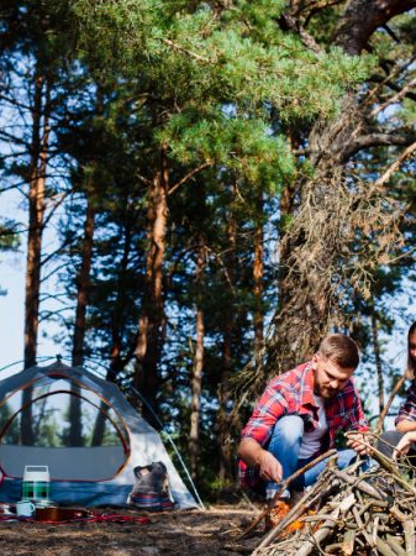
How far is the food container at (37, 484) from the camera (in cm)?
736.3
